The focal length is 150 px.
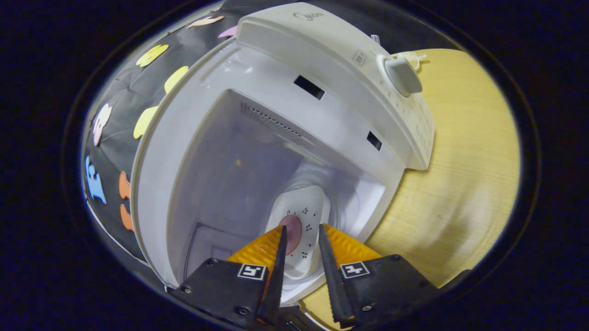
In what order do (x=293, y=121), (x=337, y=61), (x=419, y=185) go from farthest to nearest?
(x=419, y=185)
(x=293, y=121)
(x=337, y=61)

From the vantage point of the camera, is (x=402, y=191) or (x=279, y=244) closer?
(x=279, y=244)

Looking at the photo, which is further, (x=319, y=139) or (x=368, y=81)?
(x=319, y=139)

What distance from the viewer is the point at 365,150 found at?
4.28 inches

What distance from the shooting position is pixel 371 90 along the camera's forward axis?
6.6cm

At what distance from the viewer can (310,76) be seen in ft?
0.253

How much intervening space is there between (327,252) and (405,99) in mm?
133

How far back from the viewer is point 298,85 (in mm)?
77

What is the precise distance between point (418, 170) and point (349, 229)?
0.384ft

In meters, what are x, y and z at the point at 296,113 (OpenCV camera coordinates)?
(0.000, -0.037, 0.082)

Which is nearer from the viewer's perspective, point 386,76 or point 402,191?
point 386,76

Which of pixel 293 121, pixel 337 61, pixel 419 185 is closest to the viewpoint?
pixel 337 61

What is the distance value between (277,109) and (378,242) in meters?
0.188

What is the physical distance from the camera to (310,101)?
0.083m

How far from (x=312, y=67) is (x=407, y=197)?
177 mm

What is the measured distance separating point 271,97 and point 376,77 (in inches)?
2.49

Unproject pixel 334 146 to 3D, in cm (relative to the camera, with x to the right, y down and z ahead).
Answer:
(2.6, -1.7, 9.7)

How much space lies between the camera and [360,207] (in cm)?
14.9

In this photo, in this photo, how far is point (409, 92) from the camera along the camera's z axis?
7.2 cm

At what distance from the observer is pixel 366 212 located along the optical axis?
0.451 ft

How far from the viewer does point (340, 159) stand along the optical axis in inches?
4.55

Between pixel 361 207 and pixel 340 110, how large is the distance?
115 millimetres

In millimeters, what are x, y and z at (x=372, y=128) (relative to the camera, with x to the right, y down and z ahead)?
(62, -38, 106)
